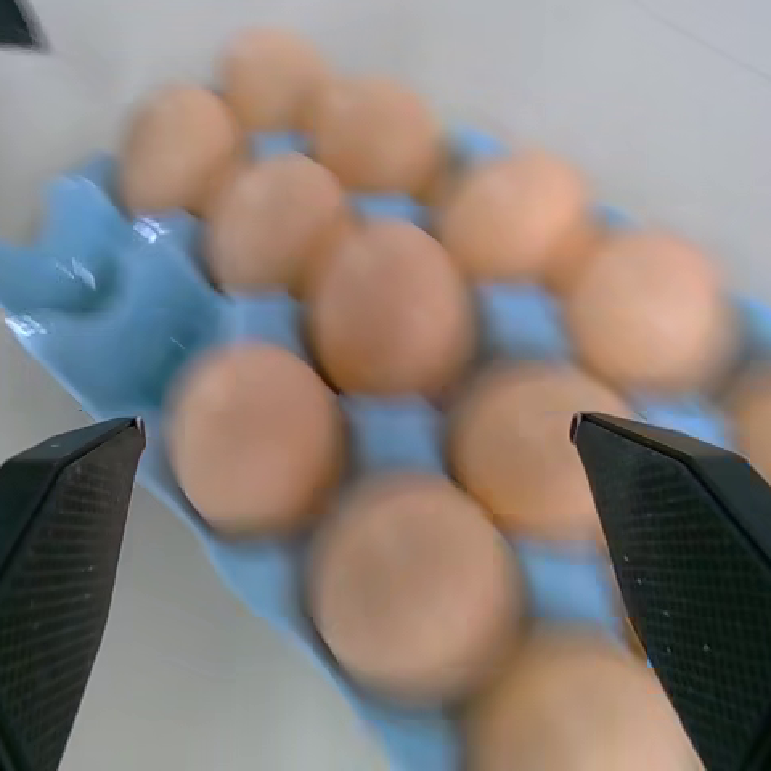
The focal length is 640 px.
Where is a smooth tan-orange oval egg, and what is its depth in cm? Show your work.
Location: (391, 314)
Edges: (309, 307), (471, 307)
Apparent size = 471 - 309 = 162 px
Actual size ≈ 4.4 cm
Distance from the camera = focal length · actual size / apparent size = 640 · 4.4 / 162 = 17.4 cm
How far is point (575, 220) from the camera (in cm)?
17.9
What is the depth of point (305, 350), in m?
0.176
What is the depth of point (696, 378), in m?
0.163
